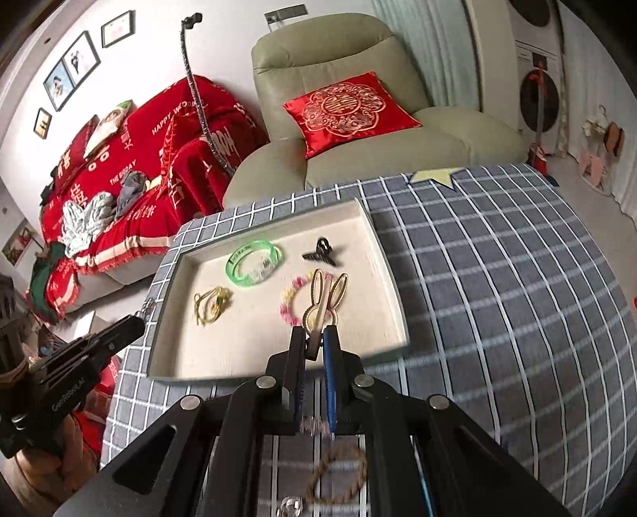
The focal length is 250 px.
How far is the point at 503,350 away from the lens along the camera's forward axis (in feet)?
0.557

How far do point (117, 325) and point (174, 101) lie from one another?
4.977ft

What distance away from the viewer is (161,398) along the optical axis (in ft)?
0.743

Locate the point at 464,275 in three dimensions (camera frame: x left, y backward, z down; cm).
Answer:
(-16.0, -23.5, 1.6)

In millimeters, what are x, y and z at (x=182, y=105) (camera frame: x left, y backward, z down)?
(773, -1069, -902)

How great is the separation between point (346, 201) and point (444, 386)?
0.249 metres

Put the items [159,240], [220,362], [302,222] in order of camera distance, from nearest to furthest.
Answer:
[220,362] → [302,222] → [159,240]

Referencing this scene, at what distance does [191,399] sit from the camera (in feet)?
0.191

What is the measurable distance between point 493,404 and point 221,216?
50.9cm

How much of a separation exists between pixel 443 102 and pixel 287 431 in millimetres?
1304

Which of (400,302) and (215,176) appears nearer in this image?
(400,302)

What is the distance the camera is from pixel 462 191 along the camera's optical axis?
12.78 inches

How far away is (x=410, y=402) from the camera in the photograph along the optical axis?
0.065m

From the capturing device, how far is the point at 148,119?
3.537 ft

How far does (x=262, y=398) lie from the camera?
66 mm

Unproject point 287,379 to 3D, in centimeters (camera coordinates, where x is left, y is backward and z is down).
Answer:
(1.1, -7.6, 4.1)

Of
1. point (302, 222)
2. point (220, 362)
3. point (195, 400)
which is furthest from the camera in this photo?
point (302, 222)

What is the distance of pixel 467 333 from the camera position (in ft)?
0.639

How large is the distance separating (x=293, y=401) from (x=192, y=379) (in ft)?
0.635

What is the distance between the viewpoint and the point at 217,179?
79.6 cm

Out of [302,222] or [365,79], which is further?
[365,79]

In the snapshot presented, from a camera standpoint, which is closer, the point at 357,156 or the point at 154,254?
the point at 357,156

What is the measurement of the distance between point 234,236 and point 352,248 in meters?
0.170
